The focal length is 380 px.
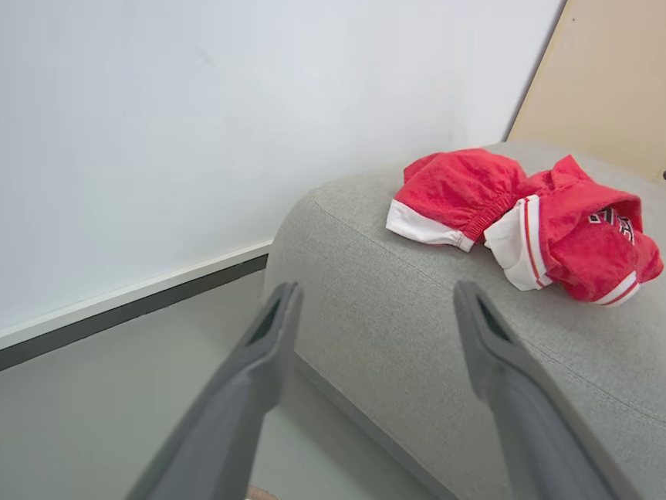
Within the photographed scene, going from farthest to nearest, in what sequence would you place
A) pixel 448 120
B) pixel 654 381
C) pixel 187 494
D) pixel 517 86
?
pixel 517 86
pixel 448 120
pixel 654 381
pixel 187 494

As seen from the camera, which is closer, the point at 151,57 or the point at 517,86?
the point at 151,57

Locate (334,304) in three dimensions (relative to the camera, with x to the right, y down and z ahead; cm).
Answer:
(0.3, 6.8, 47.2)

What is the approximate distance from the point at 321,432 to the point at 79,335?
1.373ft

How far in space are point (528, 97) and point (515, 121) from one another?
0.100m

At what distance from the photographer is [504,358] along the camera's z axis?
7.4 centimetres

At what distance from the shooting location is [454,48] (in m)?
0.982

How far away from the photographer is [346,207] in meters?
0.493

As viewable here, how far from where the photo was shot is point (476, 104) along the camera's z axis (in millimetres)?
1251

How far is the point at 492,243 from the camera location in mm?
378

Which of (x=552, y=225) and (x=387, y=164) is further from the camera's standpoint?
(x=387, y=164)

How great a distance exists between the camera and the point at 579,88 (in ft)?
4.198

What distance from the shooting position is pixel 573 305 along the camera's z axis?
0.372 metres

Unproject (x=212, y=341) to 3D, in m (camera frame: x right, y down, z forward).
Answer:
(-0.213, 0.165, 0.685)

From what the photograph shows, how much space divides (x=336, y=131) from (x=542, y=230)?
583 millimetres

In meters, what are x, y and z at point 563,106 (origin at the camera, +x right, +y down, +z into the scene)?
(0.863, -0.540, 1.330)

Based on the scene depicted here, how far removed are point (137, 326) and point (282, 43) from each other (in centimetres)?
54.0

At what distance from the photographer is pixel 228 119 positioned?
63.4 centimetres

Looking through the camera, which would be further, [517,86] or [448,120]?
[517,86]

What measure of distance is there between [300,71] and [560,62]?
1.137m

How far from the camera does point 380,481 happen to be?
1.727 ft

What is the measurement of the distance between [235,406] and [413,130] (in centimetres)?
107.6

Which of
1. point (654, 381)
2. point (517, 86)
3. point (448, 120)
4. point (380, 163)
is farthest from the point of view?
point (517, 86)
